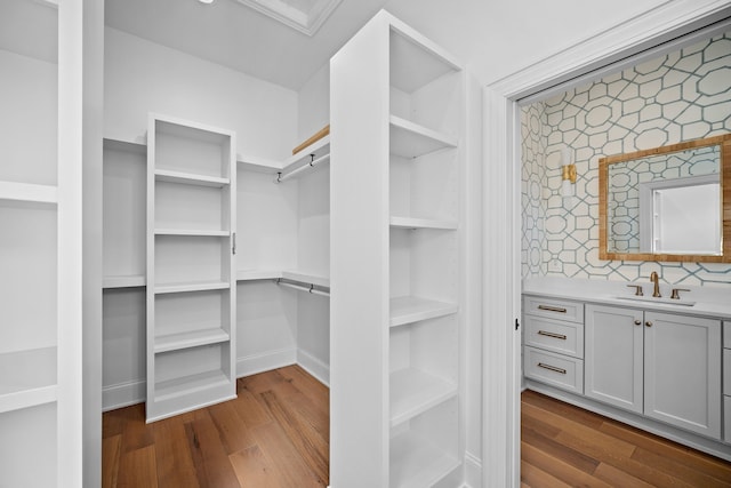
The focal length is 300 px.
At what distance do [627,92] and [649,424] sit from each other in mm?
2499

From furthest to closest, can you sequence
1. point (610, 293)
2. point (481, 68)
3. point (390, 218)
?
1. point (610, 293)
2. point (481, 68)
3. point (390, 218)

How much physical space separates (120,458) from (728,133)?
4.33 m

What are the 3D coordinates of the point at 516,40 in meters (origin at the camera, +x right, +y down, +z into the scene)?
(0.68, -0.91, 1.35)

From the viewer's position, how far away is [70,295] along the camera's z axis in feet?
2.38

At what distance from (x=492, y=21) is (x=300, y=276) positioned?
1991mm

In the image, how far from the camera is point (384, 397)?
1.17 m

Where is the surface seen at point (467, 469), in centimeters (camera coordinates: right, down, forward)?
(51, 113, 151)

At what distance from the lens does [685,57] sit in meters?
2.16

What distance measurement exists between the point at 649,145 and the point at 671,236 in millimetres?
728

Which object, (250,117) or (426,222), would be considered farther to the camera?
(250,117)

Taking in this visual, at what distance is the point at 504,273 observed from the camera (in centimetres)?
142

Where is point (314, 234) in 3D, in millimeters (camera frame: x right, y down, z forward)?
(-464, -83, 2750)

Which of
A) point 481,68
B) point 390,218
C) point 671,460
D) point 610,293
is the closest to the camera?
point 390,218

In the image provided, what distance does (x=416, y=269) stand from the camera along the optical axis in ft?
5.65

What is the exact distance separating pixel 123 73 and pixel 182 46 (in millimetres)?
485

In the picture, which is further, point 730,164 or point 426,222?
point 730,164

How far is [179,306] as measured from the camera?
2.45m

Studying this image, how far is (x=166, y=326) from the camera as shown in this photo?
240 centimetres

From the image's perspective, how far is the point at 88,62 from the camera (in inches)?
40.1

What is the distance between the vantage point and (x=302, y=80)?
2906mm

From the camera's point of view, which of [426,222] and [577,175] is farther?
[577,175]

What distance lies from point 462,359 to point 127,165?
2.68 m
